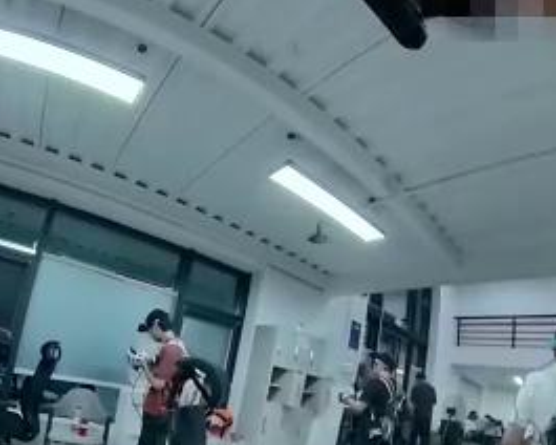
Along the viewing direction, how far away is the surface at x=242, y=103?
a: 1.29 meters
b: 3.71 meters
c: 0.76 meters
d: 2.19 meters

d: 2.19 meters

How far into the scene is the surface at x=280, y=51, counting from the camera?
a: 0.77 meters
b: 1.19 meters
c: 1.83 meters

c: 1.83 meters

The surface at x=217, y=250: less than 9 meters from camera?
a: Yes
b: No

a: Yes

What's the range from the camera to the surface at x=7, y=255?
a: 2.28 meters
b: 3.74 meters
c: 1.38 meters

a: 2.28 meters

